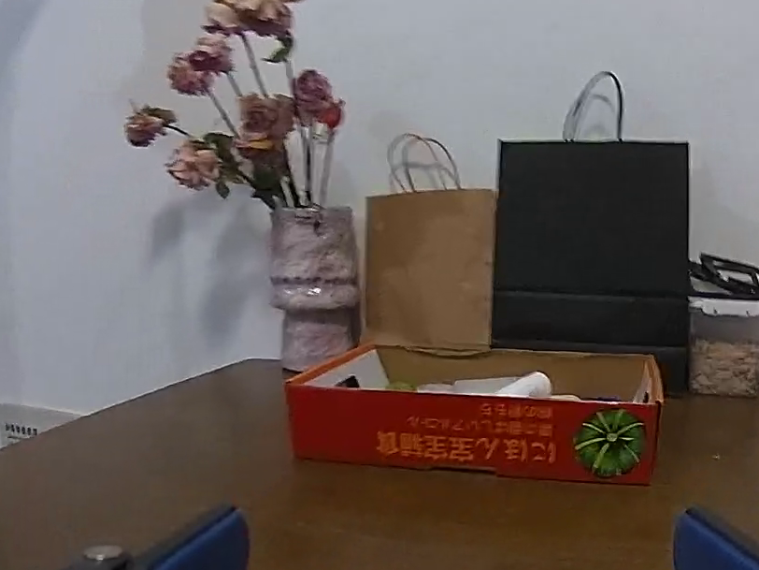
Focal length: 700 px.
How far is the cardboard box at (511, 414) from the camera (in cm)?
60.4
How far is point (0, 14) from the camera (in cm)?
120.7
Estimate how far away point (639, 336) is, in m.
0.860
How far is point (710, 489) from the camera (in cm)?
54.1
